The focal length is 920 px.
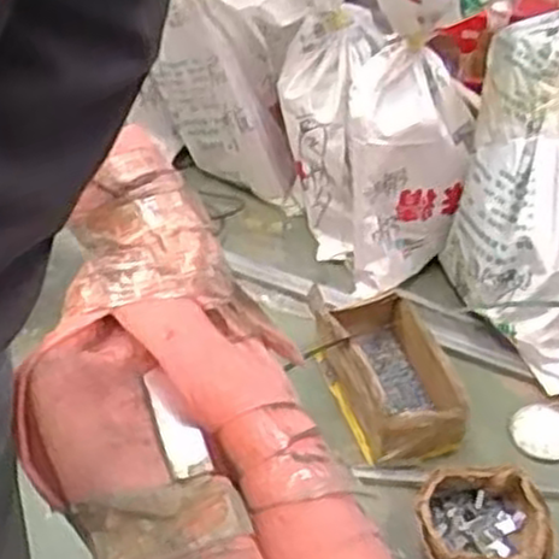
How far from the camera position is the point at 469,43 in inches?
81.57

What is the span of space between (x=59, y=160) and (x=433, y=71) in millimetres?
1260

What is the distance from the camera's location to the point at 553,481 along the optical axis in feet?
4.68

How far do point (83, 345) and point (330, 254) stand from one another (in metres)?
1.14

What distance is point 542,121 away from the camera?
1.51 m

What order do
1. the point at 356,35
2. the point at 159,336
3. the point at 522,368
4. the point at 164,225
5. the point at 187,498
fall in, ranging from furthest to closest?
the point at 356,35 → the point at 522,368 → the point at 164,225 → the point at 159,336 → the point at 187,498

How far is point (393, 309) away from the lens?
1619 mm

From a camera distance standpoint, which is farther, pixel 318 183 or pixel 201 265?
pixel 318 183

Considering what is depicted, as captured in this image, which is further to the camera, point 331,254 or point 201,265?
point 331,254

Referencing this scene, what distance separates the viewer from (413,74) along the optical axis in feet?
5.06

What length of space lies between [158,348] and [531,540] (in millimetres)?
821

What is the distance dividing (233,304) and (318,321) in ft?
2.70

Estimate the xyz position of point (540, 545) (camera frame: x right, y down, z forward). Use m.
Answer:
(0.368, 0.375, 1.268)

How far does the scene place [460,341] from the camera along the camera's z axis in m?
1.64

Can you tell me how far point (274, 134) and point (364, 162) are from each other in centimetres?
30.0

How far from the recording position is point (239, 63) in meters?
1.75

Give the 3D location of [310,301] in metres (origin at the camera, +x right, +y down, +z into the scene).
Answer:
(0.054, 0.040, 1.607)

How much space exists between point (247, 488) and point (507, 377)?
3.361 feet

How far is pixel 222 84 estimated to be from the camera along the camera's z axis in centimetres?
174.6

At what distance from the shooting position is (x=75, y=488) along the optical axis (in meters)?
0.62

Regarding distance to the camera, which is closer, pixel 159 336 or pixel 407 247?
pixel 159 336

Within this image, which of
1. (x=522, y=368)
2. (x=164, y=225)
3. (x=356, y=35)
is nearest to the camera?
(x=164, y=225)

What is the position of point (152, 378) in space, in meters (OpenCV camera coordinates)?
(-0.095, 0.074, 0.681)
